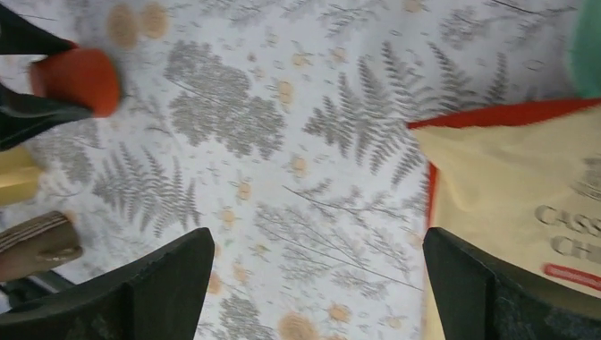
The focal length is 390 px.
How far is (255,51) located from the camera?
12.08 inches

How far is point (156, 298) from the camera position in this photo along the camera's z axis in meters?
0.101

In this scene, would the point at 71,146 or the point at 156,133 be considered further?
the point at 71,146

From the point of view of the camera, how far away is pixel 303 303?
1.126ft

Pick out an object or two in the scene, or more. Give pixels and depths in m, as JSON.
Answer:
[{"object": "mug", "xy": [76, 79], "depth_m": 0.346}]

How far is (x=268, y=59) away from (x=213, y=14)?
6.1cm

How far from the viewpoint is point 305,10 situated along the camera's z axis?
0.918ft

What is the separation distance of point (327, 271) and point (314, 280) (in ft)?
0.057

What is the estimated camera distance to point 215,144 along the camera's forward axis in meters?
0.347

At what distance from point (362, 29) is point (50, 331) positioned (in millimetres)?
249

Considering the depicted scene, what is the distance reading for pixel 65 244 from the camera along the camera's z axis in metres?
0.467

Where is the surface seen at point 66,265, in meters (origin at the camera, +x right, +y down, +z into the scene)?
(-0.306, 0.125, 0.514)

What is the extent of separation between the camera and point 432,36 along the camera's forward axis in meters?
0.244

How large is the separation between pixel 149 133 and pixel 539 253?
0.342 meters

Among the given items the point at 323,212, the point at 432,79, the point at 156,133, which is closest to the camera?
the point at 432,79

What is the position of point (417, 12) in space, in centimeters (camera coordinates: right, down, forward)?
(7.4, -9.9, 24.6)

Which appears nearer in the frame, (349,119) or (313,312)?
(349,119)

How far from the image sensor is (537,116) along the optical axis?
0.643 feet
